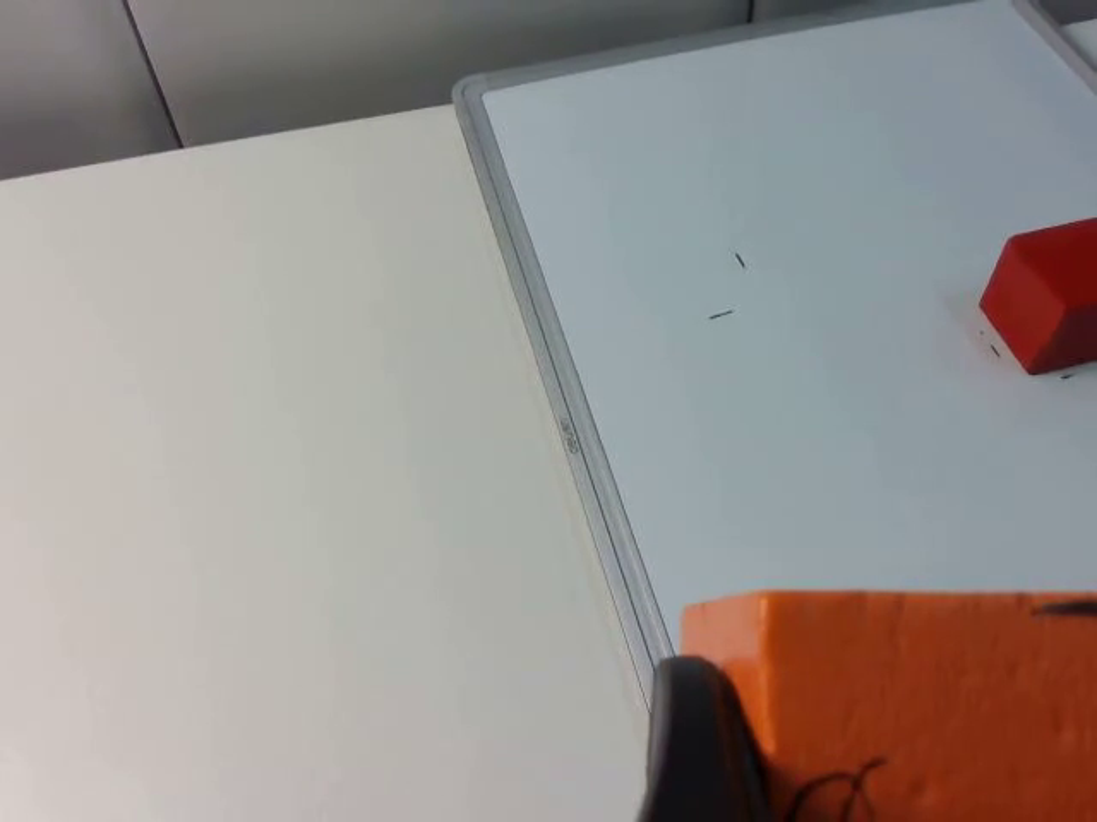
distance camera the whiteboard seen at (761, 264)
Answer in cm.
57.6 cm
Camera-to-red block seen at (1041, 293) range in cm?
49.6 cm
